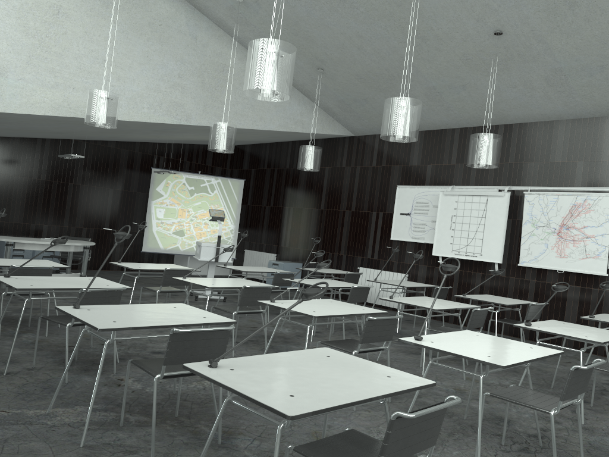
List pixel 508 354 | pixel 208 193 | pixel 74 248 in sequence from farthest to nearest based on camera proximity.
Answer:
pixel 208 193, pixel 74 248, pixel 508 354

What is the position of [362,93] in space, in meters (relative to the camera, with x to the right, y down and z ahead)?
(0.97, -2.24, 8.78)

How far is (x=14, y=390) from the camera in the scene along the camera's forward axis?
3586 millimetres

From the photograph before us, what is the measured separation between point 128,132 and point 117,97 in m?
3.24

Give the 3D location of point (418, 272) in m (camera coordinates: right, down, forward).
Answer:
(1.98, 0.77, 9.15)

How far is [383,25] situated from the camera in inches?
272

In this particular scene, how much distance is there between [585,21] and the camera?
5.75 metres

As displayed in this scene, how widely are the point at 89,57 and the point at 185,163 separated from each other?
5.65m

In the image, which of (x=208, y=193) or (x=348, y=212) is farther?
(x=208, y=193)

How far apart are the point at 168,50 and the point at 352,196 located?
14.6ft

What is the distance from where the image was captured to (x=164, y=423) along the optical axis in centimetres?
330

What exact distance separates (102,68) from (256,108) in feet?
8.53

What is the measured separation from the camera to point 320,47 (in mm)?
7868

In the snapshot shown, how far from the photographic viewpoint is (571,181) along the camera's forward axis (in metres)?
7.49

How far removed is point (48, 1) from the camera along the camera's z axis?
6483 millimetres

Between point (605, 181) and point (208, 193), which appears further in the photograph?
point (208, 193)

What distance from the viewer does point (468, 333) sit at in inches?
150

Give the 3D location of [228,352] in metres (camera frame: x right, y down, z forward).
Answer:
(-0.33, 0.54, 2.29)

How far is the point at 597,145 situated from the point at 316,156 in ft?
13.1

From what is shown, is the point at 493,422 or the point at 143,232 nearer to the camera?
the point at 493,422

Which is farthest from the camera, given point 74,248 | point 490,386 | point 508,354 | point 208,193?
point 208,193

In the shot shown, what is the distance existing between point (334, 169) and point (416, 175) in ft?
6.56

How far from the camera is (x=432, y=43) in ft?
22.8
